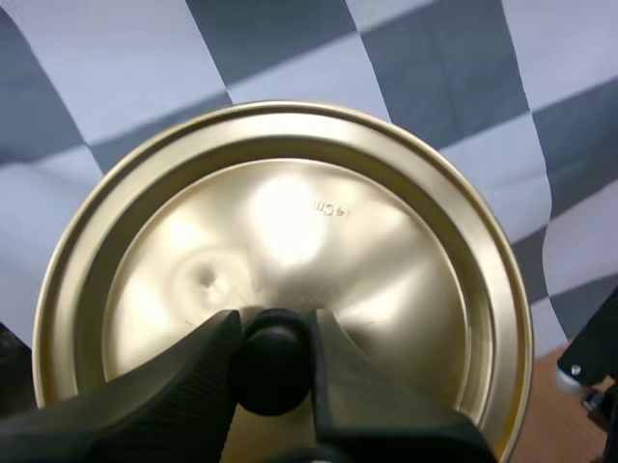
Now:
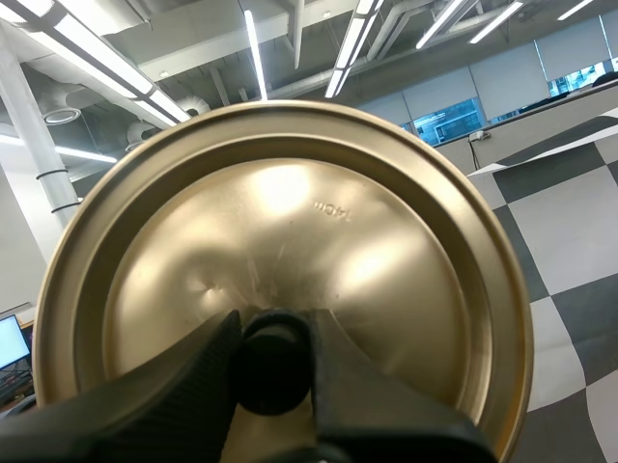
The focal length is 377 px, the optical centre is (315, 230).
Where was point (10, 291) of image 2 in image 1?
out of view
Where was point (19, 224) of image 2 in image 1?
out of view
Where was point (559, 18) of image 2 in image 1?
out of view
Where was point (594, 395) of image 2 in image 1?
[553, 231]
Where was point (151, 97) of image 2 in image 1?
out of view
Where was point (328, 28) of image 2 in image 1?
out of view
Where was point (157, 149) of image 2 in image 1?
moved
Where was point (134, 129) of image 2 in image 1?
out of view
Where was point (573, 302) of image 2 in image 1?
[556, 119]
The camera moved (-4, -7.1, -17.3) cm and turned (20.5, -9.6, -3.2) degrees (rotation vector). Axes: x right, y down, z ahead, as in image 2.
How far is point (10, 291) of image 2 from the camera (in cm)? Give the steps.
In image 1: out of view, so can't triangulate
Estimated depth ≈ 377.1 cm
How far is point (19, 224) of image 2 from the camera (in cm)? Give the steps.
In image 1: out of view, so can't triangulate
Estimated depth ≈ 374.7 cm
